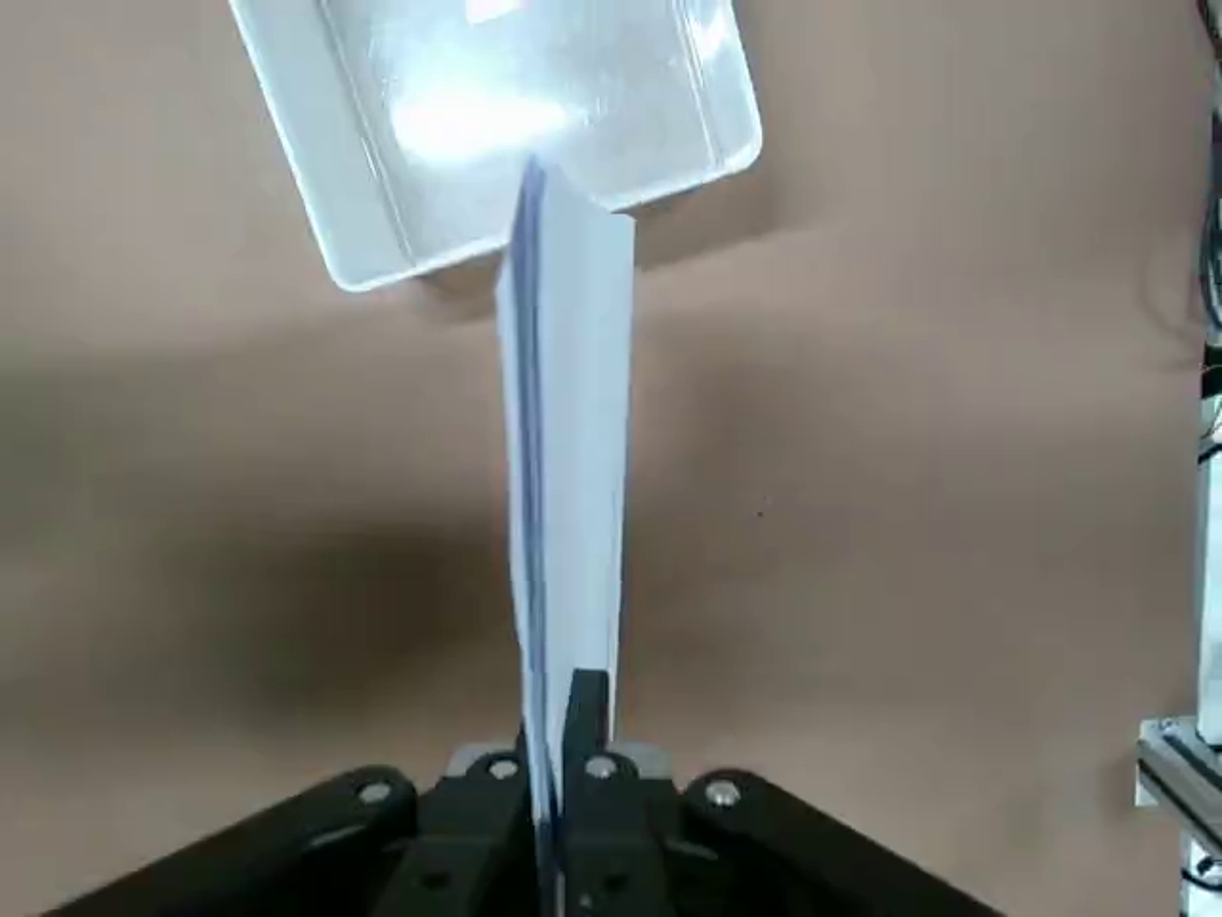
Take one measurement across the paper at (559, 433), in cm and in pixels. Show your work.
Real span ≈ 12.2 cm
Endpoints: (546, 860), (568, 184)
Apparent span = √((568 − 546)² + (860 − 184)²) = 676 px
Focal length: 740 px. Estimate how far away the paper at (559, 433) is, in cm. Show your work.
Depth = focal length × real span ÷ apparent span = 740 × 12.2 ÷ 676 = 13.4 cm
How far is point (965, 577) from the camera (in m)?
0.531
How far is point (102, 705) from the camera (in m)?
0.594
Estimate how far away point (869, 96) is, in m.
0.456
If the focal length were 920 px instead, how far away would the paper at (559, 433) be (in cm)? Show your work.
Depth = focal length × real span ÷ apparent span = 920 × 12.2 ÷ 676 = 16.6 cm
